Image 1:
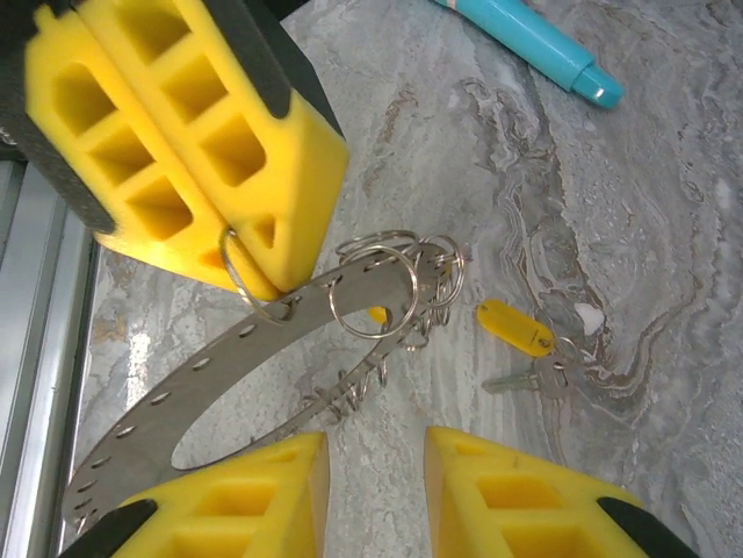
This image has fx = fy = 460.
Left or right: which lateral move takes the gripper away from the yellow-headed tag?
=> left
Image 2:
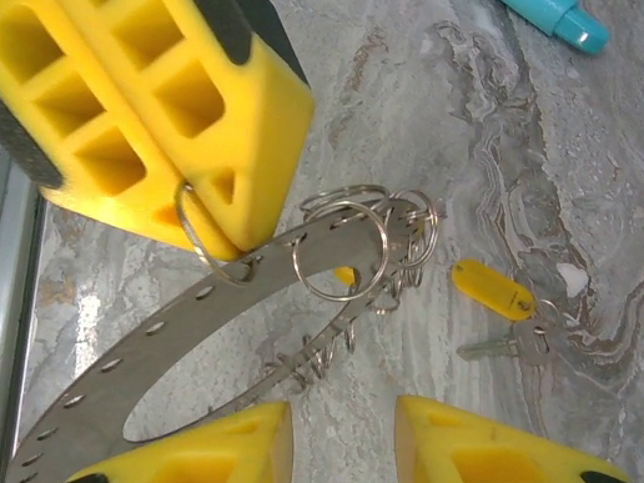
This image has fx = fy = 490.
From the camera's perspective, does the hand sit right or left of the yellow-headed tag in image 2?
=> left
